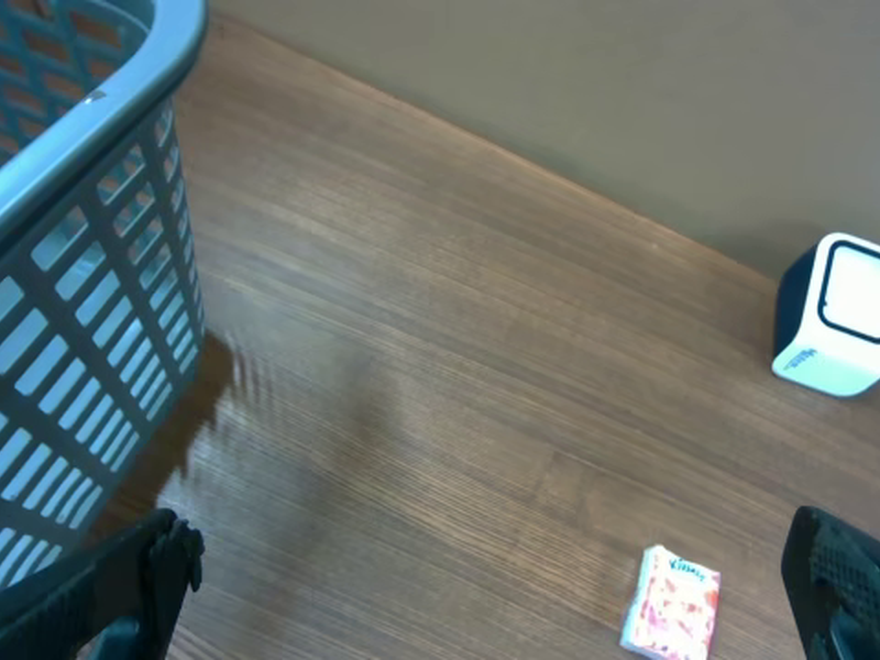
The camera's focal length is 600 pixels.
the small red packet located at [668, 629] relative to the jaws, all three axes please
Report lengths in cm. No need to be exact.

Right: 12 cm; down: 28 cm; forward: 19 cm

How much lateral travel brings the tool tip in line with the basket located at [54, 301], in cm? No need to be exact.

Left: 17 cm

Distance from the jaw tips to the basket located at [54, 301] along the approach axis, in cm? No need to be exact.

14 cm

